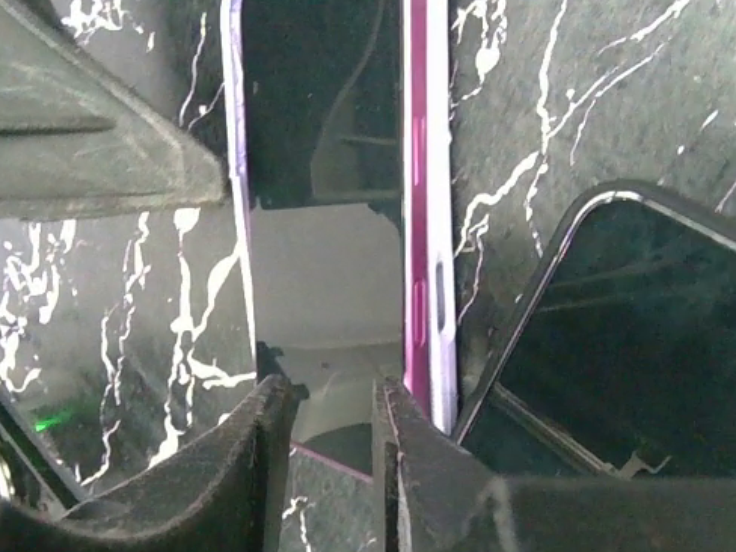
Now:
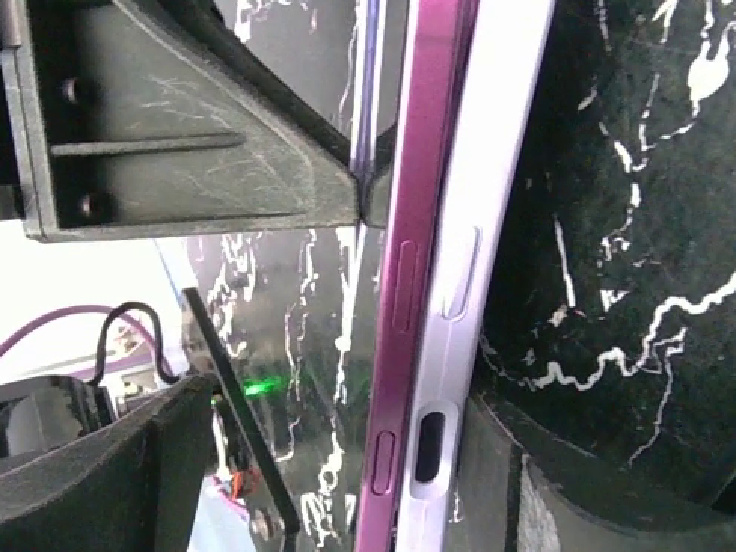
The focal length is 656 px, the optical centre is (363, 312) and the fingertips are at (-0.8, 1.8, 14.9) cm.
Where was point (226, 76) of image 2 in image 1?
[96, 66]
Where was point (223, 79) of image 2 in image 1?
[94, 68]
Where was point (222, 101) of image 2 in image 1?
[90, 89]
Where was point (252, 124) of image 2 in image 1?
[121, 112]
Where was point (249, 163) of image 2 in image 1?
[119, 147]
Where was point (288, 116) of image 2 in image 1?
[153, 108]
